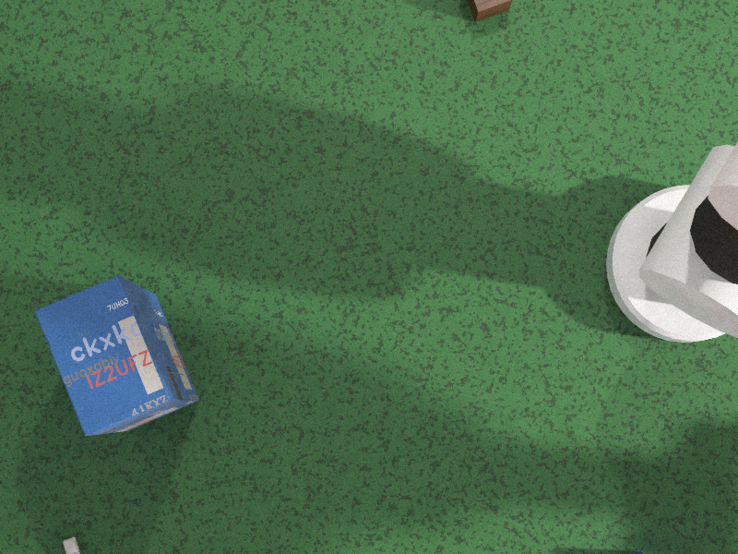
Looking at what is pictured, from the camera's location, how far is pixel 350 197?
3.629 feet

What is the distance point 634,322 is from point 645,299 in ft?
0.10

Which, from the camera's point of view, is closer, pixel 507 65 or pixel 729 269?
pixel 729 269

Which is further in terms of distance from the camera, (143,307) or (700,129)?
(700,129)

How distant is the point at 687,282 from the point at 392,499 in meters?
0.33

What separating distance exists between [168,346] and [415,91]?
0.30m

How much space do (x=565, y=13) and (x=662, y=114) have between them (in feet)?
0.40

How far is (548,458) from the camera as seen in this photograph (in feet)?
3.56

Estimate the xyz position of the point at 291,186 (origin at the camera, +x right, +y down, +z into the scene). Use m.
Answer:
(-0.066, -0.077, 1.107)

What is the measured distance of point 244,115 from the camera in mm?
1112

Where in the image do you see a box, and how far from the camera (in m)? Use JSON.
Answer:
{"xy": [116, 356], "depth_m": 0.922}

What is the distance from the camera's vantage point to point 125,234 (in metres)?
1.10

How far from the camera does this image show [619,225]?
3.559ft

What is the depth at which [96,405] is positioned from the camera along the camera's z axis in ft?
3.01

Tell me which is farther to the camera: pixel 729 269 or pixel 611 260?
pixel 611 260

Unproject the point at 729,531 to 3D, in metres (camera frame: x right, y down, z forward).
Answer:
(0.300, 0.212, 1.081)

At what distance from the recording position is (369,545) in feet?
3.54

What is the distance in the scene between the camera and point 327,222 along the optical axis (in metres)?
1.10
